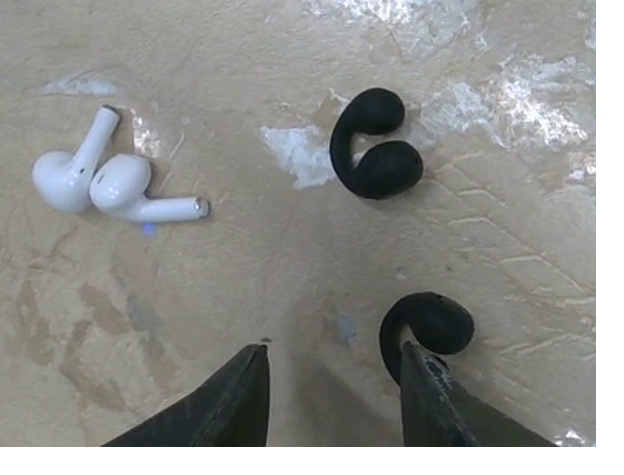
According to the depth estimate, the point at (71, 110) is 0.183 m from the camera.
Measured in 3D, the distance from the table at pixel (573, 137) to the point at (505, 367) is 0.060 m.
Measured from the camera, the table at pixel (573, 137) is 0.145 m away.
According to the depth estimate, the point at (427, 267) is 0.157 m from the camera.
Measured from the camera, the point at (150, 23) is 0.175 m away.
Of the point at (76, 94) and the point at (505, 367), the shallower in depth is the point at (505, 367).
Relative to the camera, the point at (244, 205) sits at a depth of 0.170 m.
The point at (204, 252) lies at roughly 0.174 m from the camera.
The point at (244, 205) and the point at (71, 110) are 0.059 m apart.
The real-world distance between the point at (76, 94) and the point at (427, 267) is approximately 0.111 m.
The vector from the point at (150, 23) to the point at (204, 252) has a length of 0.064 m.
